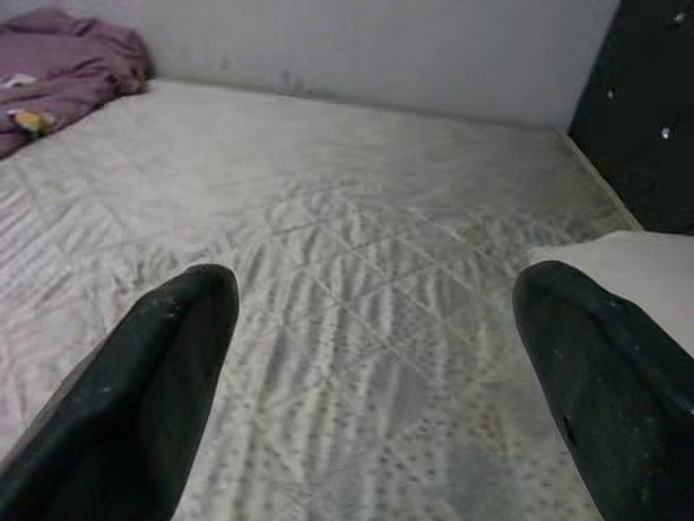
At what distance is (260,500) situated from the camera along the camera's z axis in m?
0.397

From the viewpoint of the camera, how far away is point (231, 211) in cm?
76.1

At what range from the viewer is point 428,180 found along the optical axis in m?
0.913

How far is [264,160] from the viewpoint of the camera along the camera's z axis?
92.3cm

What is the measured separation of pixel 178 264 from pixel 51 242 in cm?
19.9

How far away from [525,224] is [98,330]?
0.709 metres

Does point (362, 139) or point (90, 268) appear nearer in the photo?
point (90, 268)

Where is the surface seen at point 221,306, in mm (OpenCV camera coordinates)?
(-27, 10, 93)

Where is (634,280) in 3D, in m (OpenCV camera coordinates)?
(0.319, 0.023, 0.489)

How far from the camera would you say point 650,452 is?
0.199 ft

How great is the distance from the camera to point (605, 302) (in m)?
0.075

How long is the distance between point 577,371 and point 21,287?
27.19 inches

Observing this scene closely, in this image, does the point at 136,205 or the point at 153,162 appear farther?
the point at 153,162

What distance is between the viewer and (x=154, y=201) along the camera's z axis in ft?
2.516

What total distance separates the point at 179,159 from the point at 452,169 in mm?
576

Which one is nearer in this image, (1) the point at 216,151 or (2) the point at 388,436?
(2) the point at 388,436

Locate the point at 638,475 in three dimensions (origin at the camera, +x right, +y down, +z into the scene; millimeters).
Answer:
(41, 31, 63)

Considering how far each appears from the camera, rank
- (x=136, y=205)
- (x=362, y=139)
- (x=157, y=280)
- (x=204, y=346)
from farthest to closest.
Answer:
(x=362, y=139), (x=136, y=205), (x=157, y=280), (x=204, y=346)

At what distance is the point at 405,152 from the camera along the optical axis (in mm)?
1014

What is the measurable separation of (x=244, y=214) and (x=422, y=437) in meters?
0.474

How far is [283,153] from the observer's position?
3.132 feet

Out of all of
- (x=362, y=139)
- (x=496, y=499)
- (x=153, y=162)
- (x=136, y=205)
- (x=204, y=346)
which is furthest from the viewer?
(x=362, y=139)

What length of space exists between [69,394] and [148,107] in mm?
1203
